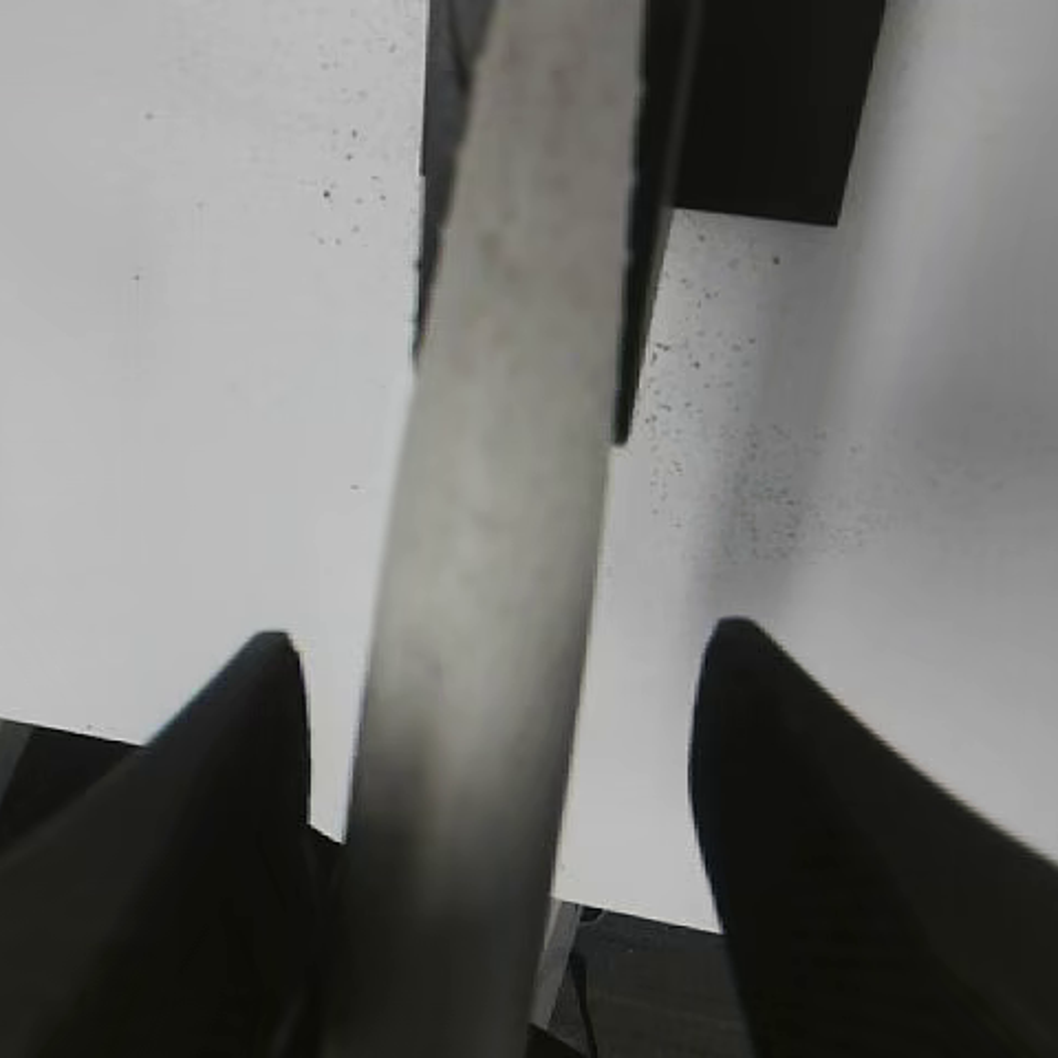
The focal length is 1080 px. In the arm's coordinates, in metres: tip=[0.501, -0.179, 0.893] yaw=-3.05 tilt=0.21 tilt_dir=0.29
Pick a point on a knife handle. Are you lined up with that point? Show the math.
Knife handle: at (499, 444)
Spot straight below the gripper: (503, 715)
Offset right in the image ≈ 0.004 m
Offset up in the image ≈ 0.046 m
Image right, in the arm's axes = (cos(yaw), sin(yaw)) = (cos(-3.05), sin(-3.05)) = (-0.996, -0.091)
Image up, in the arm's axes = (-sin(yaw), cos(yaw)) = (0.091, -0.996)
Move = offset right · image right + offset up · image up = 0.004 · (-0.996, -0.091) + 0.046 · (0.091, -0.996) = (0.000, -0.046) m
Goal = tip + move = (0.501, -0.179) + (0.000, -0.046) = (0.501, -0.225) m
Distance to move = √(0.000² + (-0.046)²) = 0.046 m
Lined up (within 0.02 m)? 0.046 ≥ 0.02, so no
